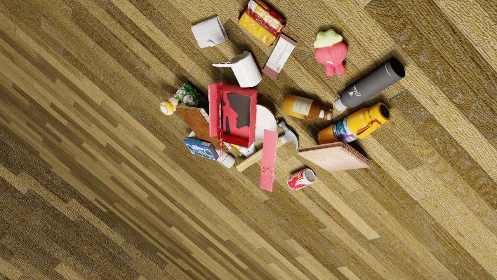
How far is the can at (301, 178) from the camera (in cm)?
138.3
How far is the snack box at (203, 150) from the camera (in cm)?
147.7
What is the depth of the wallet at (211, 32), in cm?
114.7
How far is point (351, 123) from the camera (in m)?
1.061
